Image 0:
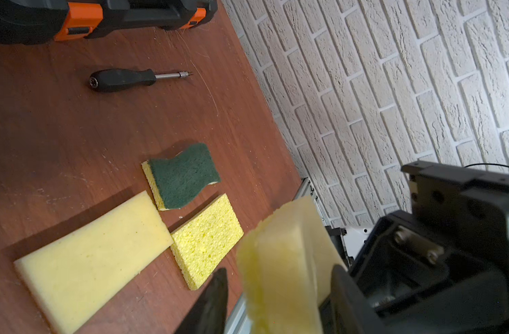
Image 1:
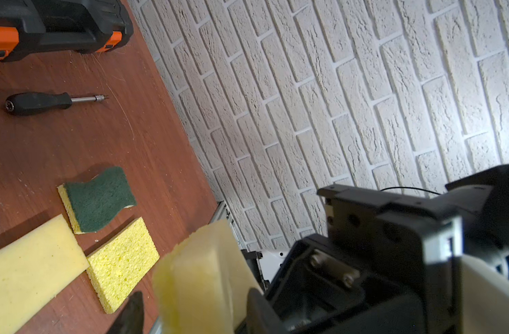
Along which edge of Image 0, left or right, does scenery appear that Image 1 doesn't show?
left
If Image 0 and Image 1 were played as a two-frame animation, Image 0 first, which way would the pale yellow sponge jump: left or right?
left
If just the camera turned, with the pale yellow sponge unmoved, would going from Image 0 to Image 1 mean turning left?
no
